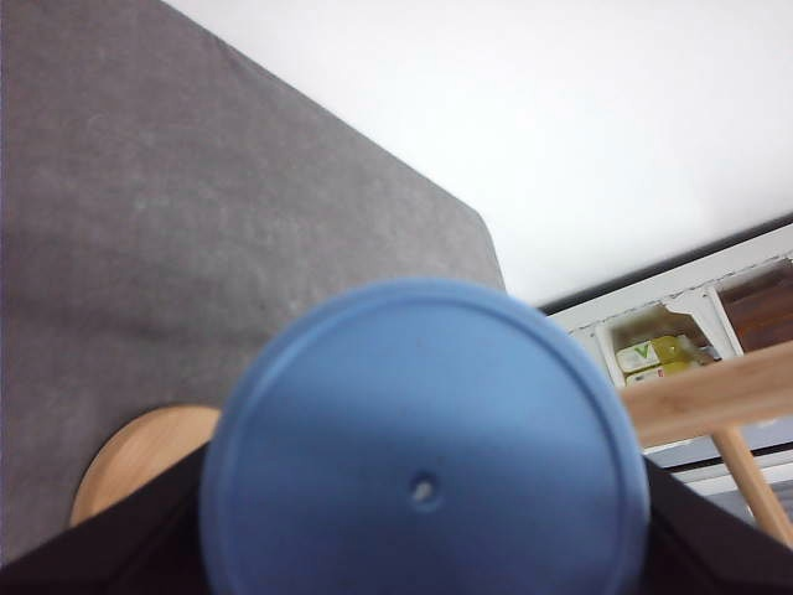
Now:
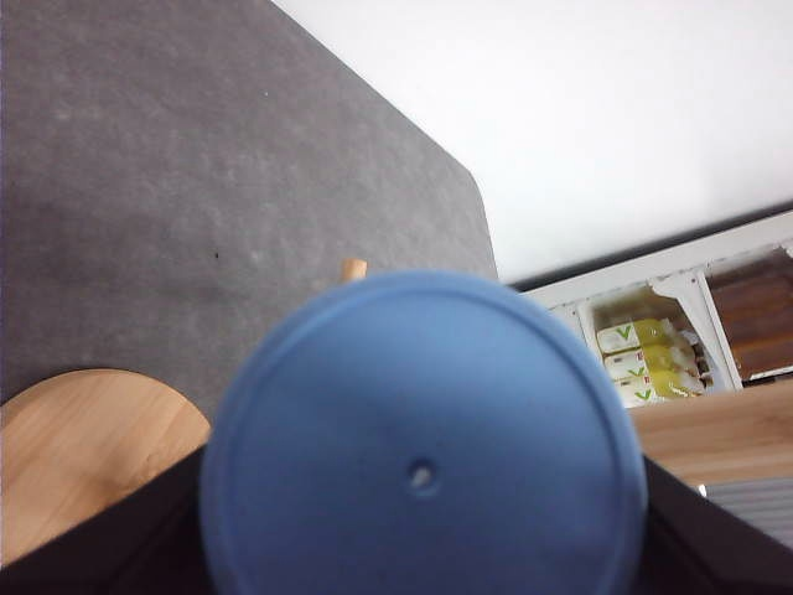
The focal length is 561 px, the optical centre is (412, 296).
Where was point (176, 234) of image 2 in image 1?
[230, 293]
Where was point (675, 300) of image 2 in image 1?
[689, 316]
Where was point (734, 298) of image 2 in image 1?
[747, 309]
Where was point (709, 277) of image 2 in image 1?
[721, 291]
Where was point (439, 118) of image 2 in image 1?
[445, 167]
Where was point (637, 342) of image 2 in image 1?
[656, 360]
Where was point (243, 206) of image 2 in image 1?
[281, 264]
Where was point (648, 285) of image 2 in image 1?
[661, 304]
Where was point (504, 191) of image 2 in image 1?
[512, 226]
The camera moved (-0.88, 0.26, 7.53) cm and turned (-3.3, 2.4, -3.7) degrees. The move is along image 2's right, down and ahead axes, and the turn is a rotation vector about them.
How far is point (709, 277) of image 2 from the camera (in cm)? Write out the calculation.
Match in image 1: (721, 291)
Lens distortion: small
Corrected for the turn = (721, 291) rotated by (3.3, -2.4, 3.7) degrees = (692, 278)
Disparity in x = 692 − 709 = -17 px
Pixels from centre = 692 − 412 = 280 px
Depth = (focal length × move right − pixels from centre × move ahead) / disparity = (561 × (-0.88) − 280 × 7.53) / (-17) = (-493.68 − 2108.4) / (-17) = -2602.08 / (-17) = 153.1 cm
